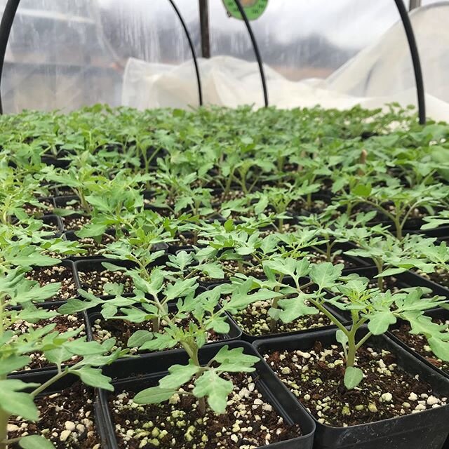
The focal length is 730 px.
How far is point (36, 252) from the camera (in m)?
0.407
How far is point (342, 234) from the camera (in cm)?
50.0
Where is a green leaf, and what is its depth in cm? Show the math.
Pixel: (235, 360)
Edge pixels: (214, 357), (256, 363)
Size in pixels = sqrt((256 - 214)^2 + (363 - 357)^2) = 42 px
Physical size ≈ 2.0 cm
Depth = focal length * physical size / size in pixels = 730 * 2.0 / 42 = 34.8 cm
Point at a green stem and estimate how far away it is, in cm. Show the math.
Pixel: (329, 316)
Edge pixels: (309, 298), (348, 333)
Size in pixels = sqrt((348 - 309)^2 + (333 - 298)^2) = 52 px
Physical size ≈ 2.8 cm
Depth = focal length * physical size / size in pixels = 730 * 2.8 / 52 = 39.3 cm
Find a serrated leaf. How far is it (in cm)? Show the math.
Pixel: (213, 391)
Edge pixels: (202, 374), (225, 410)
Size in pixels = sqrt((225 - 202)^2 + (410 - 374)^2) = 43 px
Physical size ≈ 1.9 cm
Depth = focal length * physical size / size in pixels = 730 * 1.9 / 43 = 32.3 cm
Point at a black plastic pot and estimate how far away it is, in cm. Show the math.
Pixel: (171, 307)
Edge pixels: (87, 320), (240, 330)
Size in pixels = sqrt((240 - 87)^2 + (330 - 320)^2) = 153 px
Physical size ≈ 9.1 cm
Depth = focal length * physical size / size in pixels = 730 * 9.1 / 153 = 43.4 cm
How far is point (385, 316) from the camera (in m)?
0.363
